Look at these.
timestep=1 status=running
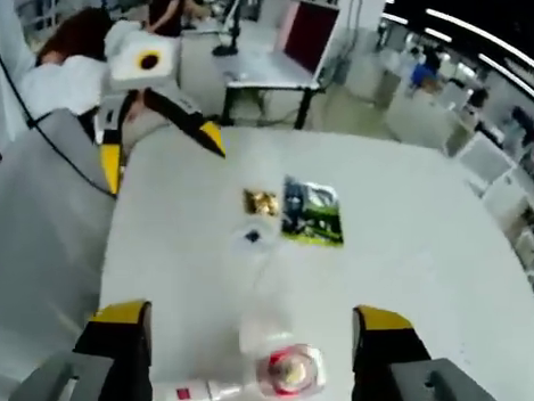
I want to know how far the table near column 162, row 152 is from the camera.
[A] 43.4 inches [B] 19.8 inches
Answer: B
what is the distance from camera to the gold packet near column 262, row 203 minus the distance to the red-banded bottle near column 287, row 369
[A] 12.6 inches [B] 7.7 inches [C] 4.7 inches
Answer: A
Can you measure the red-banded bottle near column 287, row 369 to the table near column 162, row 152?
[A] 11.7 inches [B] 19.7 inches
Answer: B
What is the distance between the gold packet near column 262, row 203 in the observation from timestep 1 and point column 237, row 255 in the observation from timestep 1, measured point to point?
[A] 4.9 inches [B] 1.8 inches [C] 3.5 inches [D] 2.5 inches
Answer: A
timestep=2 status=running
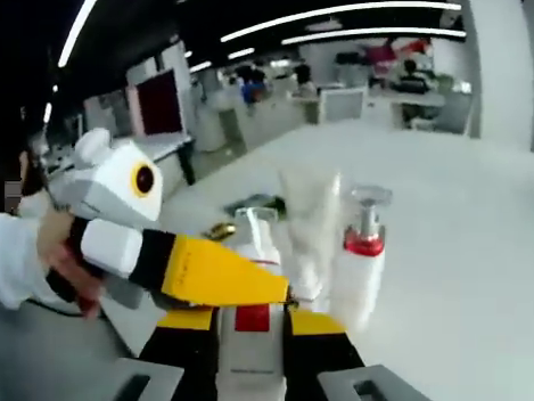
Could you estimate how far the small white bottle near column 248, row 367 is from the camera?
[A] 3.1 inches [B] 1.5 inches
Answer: A
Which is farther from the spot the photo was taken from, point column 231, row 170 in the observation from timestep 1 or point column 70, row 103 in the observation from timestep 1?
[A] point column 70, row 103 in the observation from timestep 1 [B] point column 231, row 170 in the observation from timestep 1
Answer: B
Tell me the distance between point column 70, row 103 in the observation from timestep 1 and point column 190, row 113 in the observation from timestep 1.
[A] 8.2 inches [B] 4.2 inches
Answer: A
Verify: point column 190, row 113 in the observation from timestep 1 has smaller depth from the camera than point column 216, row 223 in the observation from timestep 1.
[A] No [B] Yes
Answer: B
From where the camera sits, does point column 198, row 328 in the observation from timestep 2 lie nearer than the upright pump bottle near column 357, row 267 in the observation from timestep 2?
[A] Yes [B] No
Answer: A
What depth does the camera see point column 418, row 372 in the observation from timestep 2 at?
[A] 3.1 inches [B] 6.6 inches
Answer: B
